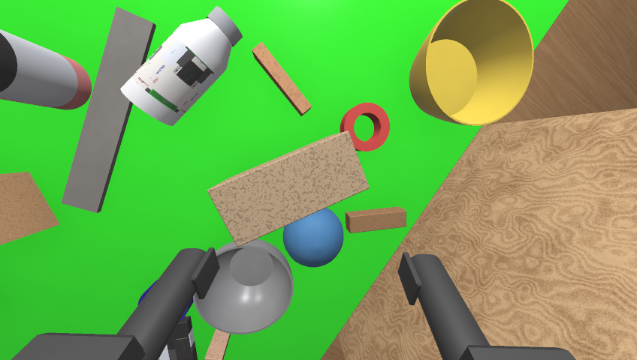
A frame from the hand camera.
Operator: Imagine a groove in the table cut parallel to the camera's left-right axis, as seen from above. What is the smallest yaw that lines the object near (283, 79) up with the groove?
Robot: 50°
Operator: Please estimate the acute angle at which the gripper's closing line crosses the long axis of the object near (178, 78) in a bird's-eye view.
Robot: 47°
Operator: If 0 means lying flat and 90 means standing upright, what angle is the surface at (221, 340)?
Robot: 90°
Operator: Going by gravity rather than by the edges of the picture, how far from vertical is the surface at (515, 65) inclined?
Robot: 13°
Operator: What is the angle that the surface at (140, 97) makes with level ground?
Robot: 3°
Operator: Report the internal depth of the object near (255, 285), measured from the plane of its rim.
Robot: 5 centimeters
